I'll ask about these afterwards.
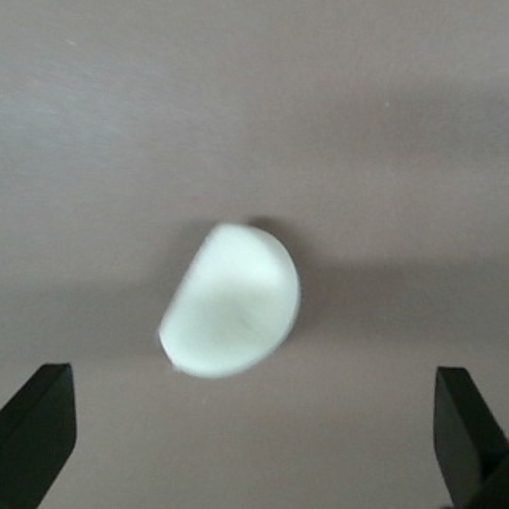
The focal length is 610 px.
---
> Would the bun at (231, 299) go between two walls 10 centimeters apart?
Yes.
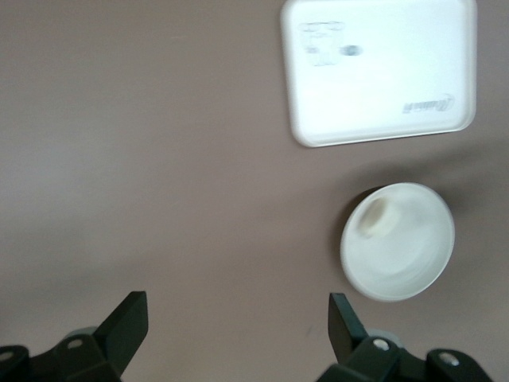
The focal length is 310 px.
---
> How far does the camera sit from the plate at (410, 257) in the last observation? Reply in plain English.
Roughly 53.9 centimeters.
